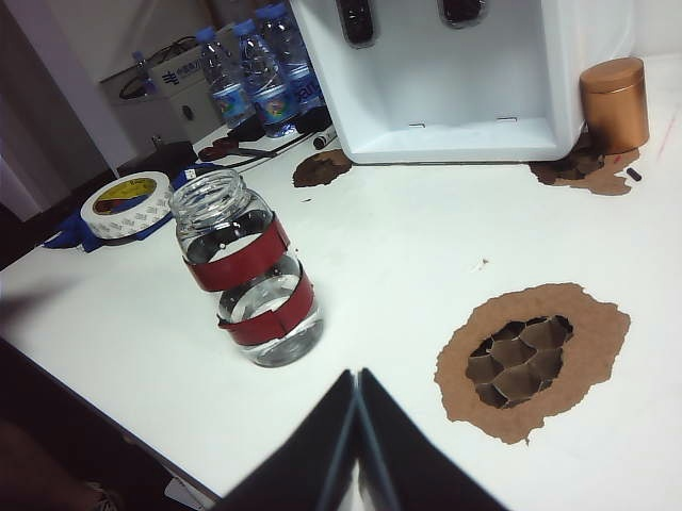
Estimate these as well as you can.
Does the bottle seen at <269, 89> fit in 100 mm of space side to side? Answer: yes
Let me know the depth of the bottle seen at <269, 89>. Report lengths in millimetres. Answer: Its depth is about 721 mm.
